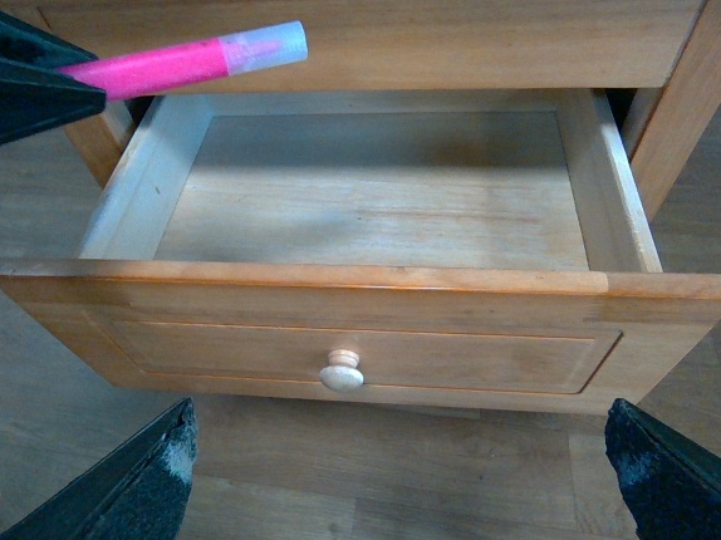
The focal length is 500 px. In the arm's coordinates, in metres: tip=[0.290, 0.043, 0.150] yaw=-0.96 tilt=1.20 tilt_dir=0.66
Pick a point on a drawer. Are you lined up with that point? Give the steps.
Drawer: at (363, 349)
Where the gripper would land if lowered straight down: below the image
Error right in the image ≈ -0.017 m
Error up in the image ≈ 0.110 m
Image right, in the arm's axes = (cos(yaw), sin(yaw)) = (cos(-0.96), sin(-0.96)) = (0.574, -0.819)
Image up, in the arm's axes = (-sin(yaw), cos(yaw)) = (0.819, 0.574)
Move = error right × image right + error up × image up = -0.017 × (0.574, -0.819) + 0.110 × (0.819, 0.574) = (0.080, 0.077) m
Goal = tip + move = (0.290, 0.043) + (0.080, 0.077) = (0.370, 0.120) m
Distance to move = √(0.080² + 0.077²) = 0.111 m
Lined up (within 0.02 m)? 0.111 ≥ 0.02, so no
